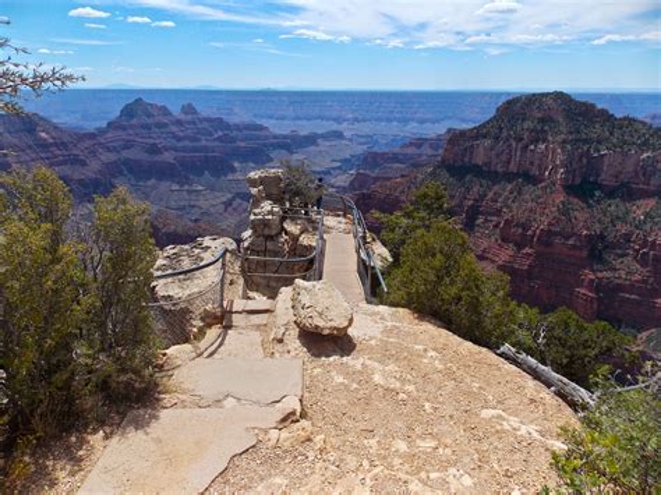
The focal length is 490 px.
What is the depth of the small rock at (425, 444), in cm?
611.7
